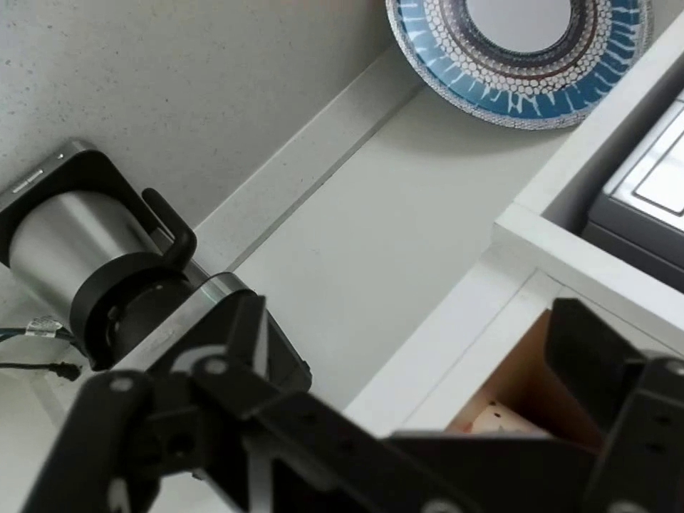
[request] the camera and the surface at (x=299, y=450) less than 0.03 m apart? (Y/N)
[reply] N
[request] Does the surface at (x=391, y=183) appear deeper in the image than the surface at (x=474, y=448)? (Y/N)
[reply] Y
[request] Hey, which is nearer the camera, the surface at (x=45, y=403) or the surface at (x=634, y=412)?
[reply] the surface at (x=634, y=412)
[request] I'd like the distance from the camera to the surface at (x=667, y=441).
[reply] 0.089 m
